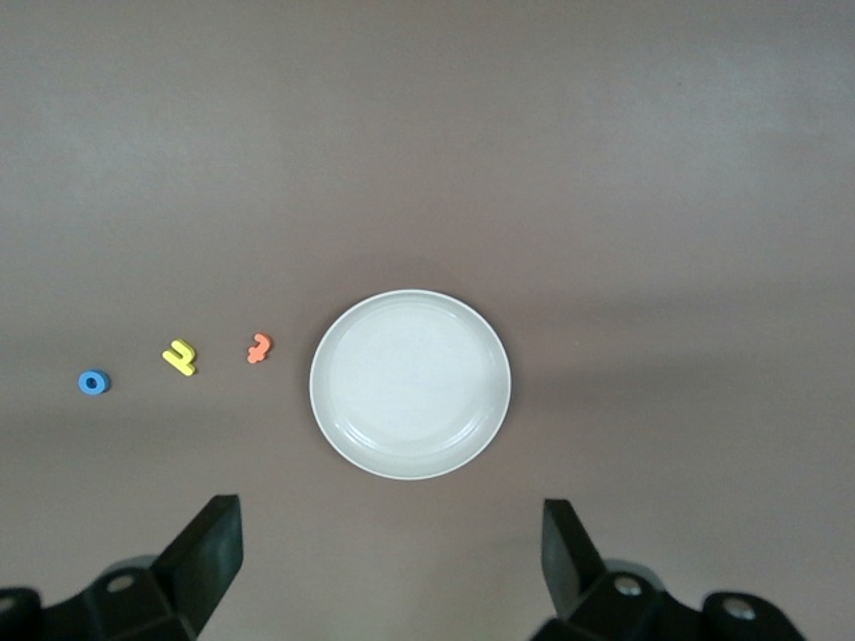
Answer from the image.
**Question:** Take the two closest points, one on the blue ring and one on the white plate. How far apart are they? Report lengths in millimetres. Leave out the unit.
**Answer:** 200

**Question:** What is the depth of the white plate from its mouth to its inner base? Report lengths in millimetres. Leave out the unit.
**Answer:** 18

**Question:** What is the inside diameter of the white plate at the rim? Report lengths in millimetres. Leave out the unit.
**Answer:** 187

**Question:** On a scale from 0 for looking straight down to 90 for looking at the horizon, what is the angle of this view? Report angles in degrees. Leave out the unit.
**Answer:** 13

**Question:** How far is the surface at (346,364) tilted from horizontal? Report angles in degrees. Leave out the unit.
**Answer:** 12

